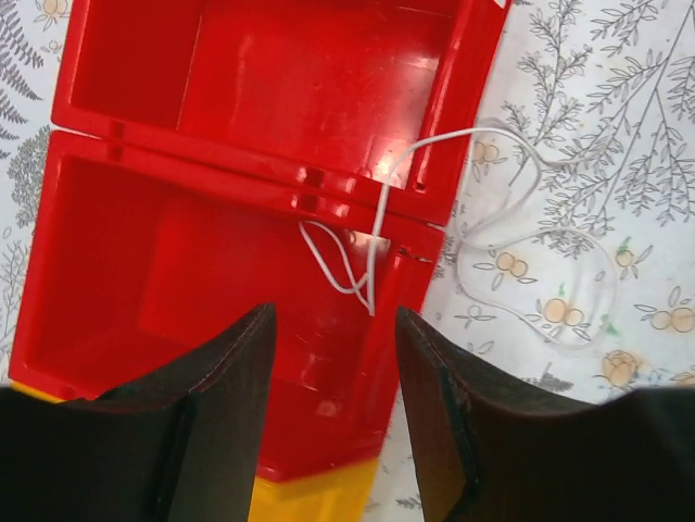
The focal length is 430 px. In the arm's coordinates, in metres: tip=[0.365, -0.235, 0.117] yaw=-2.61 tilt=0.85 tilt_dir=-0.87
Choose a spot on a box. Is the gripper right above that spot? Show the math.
Box: at (217, 174)
Spot straight below the gripper: (364, 293)
Error right in the image: about -0.052 m
Error up in the image: about 0.053 m
Image right, in the arm's axes = (cos(yaw), sin(yaw)) = (cos(-2.61), sin(-2.61)) = (-0.862, -0.507)
Image up, in the arm's axes = (-sin(yaw), cos(yaw)) = (0.507, -0.862)
Move = error right * image right + error up * image up = -0.052 * (-0.862, -0.507) + 0.053 * (0.507, -0.862) = (0.072, -0.019) m
Goal = tip + move = (0.365, -0.235) + (0.072, -0.019) = (0.437, -0.254) m
Length of the move = sqrt(0.072^2 + (-0.019)^2) = 0.074 m
Lined up (within 0.02 m)? 0.074 >= 0.02, so no
